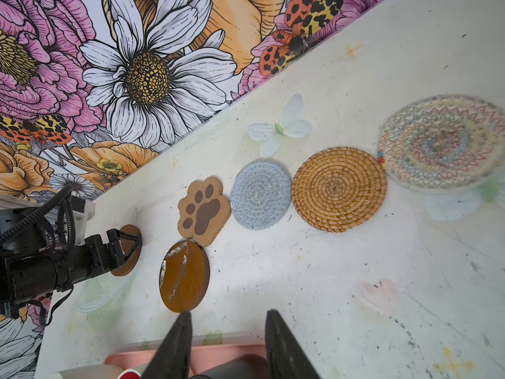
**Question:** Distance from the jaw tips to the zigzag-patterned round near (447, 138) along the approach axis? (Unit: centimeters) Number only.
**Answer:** 16.3

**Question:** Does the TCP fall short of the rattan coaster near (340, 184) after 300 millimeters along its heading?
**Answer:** no

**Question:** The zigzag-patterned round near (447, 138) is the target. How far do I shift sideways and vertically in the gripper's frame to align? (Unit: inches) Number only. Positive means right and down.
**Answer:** [9.2, -1.6]

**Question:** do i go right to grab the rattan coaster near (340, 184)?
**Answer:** yes

